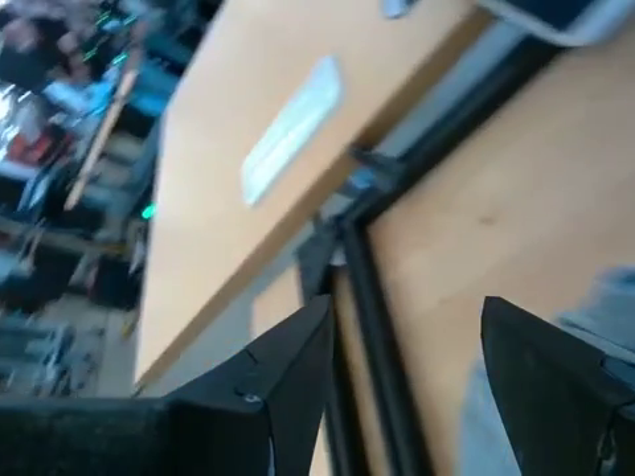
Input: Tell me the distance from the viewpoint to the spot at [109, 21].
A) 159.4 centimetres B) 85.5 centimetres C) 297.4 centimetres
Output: C) 297.4 centimetres
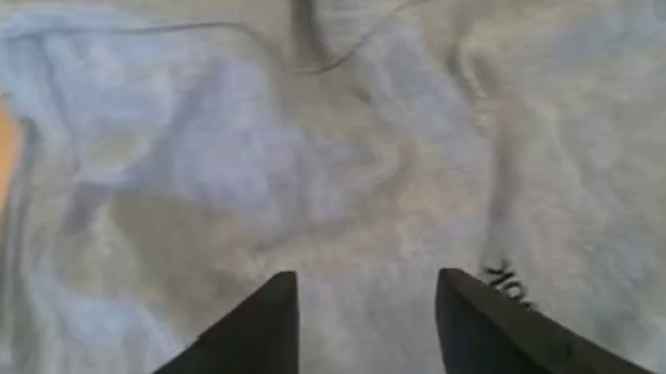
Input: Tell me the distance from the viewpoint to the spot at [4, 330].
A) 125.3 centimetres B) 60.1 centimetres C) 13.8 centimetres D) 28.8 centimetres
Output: C) 13.8 centimetres
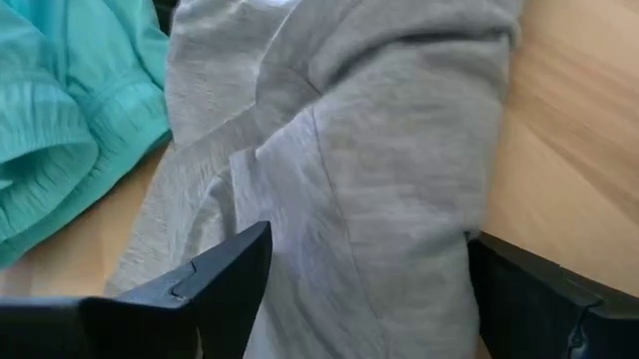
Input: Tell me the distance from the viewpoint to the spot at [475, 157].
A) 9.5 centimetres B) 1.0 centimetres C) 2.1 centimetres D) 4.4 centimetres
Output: A) 9.5 centimetres
